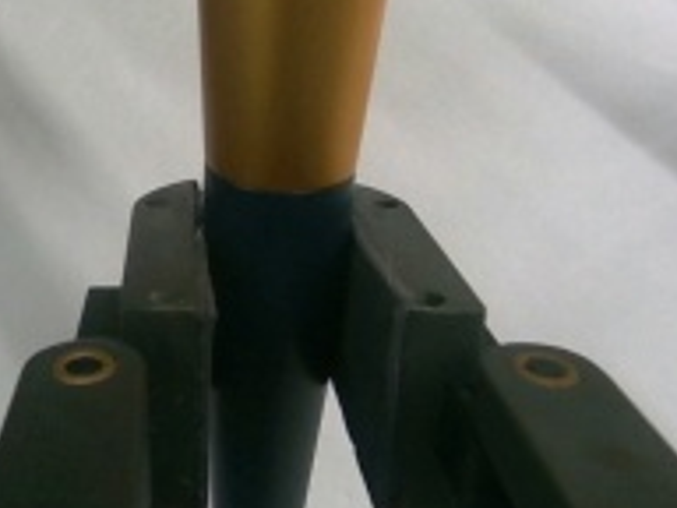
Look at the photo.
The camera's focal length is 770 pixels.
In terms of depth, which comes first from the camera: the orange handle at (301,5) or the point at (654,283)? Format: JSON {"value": "orange handle at (301,5)"}
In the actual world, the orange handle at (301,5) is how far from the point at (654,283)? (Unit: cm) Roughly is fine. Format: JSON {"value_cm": 17}
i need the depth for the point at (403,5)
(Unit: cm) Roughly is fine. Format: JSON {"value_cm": 25}
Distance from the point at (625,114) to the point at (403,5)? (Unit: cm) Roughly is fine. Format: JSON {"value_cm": 7}
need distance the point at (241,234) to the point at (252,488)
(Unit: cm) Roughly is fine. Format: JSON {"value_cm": 4}
